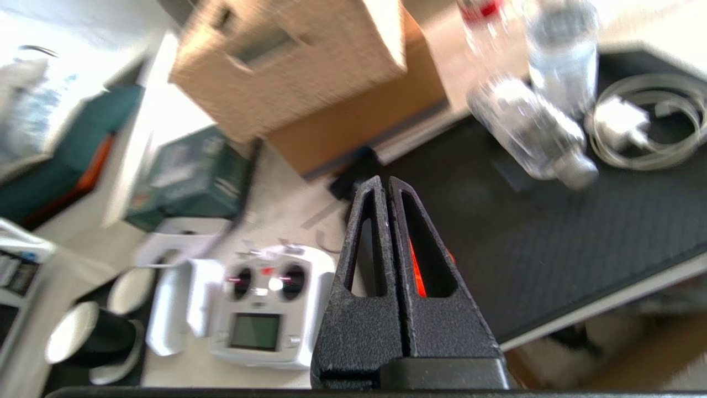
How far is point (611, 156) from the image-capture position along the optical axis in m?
0.40

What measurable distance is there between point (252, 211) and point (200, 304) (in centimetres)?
20.5

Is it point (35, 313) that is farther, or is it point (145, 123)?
point (145, 123)

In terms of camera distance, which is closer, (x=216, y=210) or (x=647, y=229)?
(x=647, y=229)

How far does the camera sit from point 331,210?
1.958 feet

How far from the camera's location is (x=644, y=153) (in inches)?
15.34

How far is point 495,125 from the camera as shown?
459 mm

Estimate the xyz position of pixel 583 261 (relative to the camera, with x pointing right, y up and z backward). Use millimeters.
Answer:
(237, -64, -364)

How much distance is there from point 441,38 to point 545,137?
395mm

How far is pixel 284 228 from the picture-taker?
0.63m

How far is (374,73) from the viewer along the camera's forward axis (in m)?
0.44

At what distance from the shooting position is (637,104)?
0.42 m

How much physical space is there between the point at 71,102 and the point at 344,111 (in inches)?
49.00

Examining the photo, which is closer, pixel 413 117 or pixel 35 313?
pixel 413 117

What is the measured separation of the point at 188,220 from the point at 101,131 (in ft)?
2.82

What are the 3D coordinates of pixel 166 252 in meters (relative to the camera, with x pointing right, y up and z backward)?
(-0.342, -0.098, -0.647)

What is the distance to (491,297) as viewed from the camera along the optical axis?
0.40 m

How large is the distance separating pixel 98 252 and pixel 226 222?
459 mm

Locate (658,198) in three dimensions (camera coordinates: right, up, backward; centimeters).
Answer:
(31.2, 0.0, -36.1)

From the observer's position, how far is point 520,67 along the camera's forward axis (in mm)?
555

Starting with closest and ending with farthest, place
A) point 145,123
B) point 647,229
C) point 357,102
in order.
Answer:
point 647,229
point 357,102
point 145,123

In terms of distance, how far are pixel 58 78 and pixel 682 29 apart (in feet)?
5.57

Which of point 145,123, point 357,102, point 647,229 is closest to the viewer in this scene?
point 647,229
